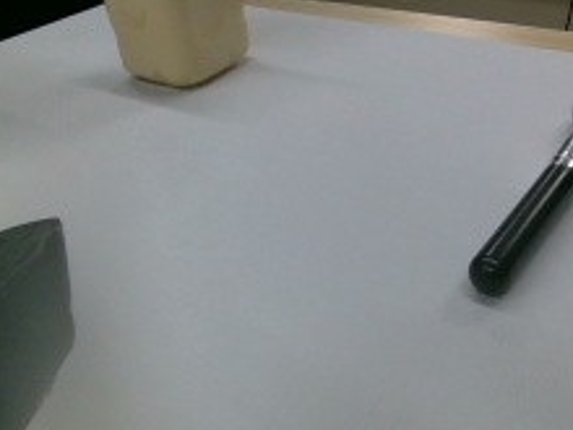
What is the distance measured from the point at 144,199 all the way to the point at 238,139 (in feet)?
0.240

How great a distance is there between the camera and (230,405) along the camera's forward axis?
0.193 m

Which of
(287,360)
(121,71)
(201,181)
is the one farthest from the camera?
(121,71)

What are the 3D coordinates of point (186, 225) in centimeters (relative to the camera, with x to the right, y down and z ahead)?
(-4.9, 0.5, 27.8)

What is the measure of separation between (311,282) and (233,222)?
59 mm

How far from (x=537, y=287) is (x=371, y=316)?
0.066m

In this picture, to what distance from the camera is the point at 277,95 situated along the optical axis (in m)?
0.389

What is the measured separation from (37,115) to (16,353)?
14.80 inches

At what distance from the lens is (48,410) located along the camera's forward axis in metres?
0.199

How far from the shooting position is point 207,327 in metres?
0.223

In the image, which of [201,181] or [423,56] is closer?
[201,181]

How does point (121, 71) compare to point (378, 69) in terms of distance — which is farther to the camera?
point (121, 71)

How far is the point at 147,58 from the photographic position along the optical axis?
1.339ft

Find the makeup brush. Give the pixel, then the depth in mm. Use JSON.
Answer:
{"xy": [553, 194], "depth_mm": 242}

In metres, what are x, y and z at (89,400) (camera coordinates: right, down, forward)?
(-0.069, 0.065, 0.202)

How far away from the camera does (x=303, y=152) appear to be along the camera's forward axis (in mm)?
323

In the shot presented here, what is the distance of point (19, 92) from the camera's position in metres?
0.449

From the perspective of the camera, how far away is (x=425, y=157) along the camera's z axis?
1.000 ft
